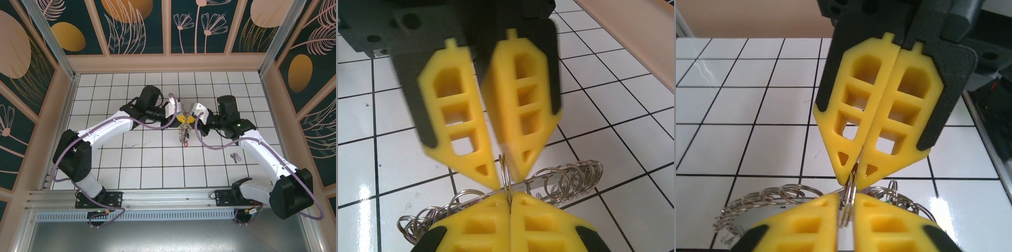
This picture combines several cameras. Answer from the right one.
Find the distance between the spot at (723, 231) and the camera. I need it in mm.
271 mm
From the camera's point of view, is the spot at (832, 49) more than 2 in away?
yes
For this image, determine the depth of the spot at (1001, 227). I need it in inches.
10.6 in
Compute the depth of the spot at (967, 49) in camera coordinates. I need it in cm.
7.4 cm
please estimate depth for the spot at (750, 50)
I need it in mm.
521 mm
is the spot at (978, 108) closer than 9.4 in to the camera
no
